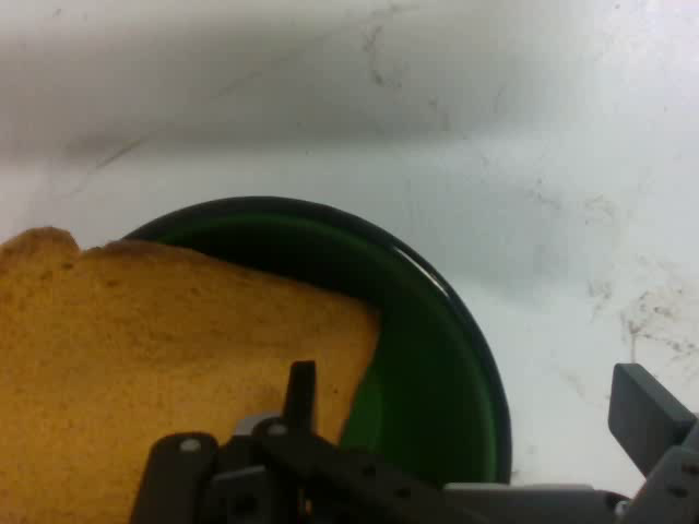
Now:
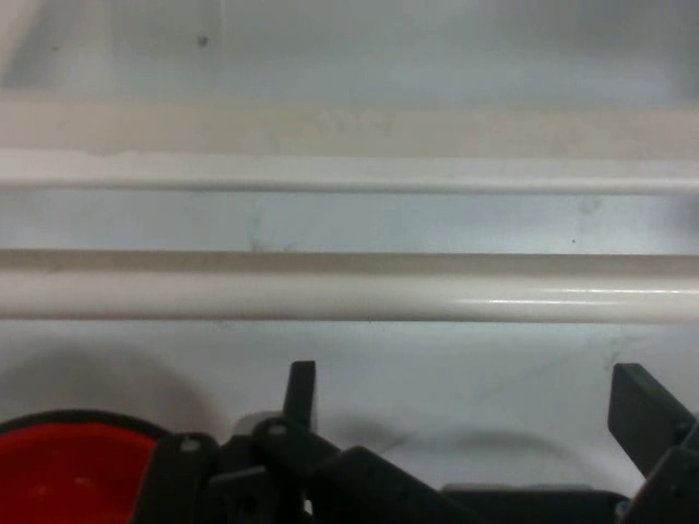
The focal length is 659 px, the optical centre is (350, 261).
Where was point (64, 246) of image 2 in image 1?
out of view
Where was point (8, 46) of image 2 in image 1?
out of view
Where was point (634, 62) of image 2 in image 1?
out of view
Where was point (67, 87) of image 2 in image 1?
out of view
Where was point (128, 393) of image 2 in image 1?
out of view
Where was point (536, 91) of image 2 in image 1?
out of view
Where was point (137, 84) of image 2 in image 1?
out of view
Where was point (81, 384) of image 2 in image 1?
out of view
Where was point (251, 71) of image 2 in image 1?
out of view
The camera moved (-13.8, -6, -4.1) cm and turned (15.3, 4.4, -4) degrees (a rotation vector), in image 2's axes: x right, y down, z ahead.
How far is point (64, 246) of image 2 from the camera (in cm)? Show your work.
Match in image 1: out of view, so can't triangulate
Depth by eye: about 32.7 cm
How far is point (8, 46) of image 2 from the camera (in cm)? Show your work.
Match in image 1: out of view, so can't triangulate
Depth by eye: about 35.4 cm
